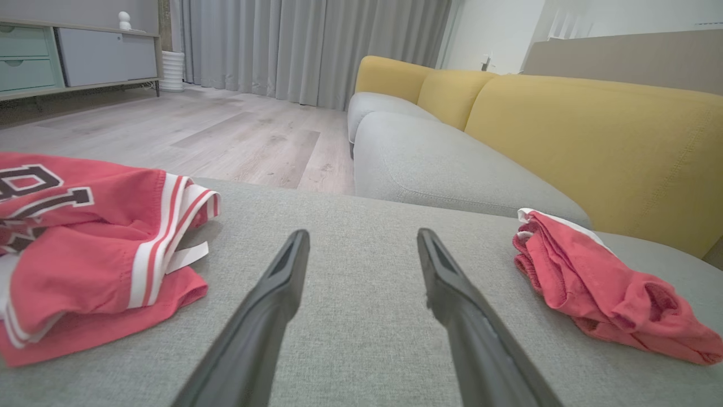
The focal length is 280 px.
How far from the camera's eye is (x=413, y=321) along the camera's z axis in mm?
216

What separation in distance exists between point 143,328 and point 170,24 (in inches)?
135.10

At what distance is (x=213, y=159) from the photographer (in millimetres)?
1400

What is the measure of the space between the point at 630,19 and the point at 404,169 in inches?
64.11

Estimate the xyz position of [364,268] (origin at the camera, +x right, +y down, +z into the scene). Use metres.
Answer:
(0.003, 0.050, 0.261)

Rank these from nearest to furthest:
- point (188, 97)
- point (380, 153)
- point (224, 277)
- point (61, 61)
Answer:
point (224, 277) < point (380, 153) < point (61, 61) < point (188, 97)

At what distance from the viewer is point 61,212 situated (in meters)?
0.167

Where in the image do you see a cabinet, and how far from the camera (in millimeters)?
[73, 57], 1491 millimeters

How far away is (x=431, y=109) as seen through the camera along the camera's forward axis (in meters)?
2.190

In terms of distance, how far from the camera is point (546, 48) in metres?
1.482

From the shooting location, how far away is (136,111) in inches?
73.15

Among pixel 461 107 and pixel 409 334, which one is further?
pixel 461 107

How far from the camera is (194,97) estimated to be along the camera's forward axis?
2.594 m

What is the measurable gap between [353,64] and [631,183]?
10.736 feet

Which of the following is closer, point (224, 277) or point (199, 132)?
point (224, 277)

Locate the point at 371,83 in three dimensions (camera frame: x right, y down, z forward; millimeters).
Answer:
(99, -1260, 2638)

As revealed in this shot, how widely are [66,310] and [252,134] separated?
192.4cm

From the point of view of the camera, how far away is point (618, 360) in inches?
8.44
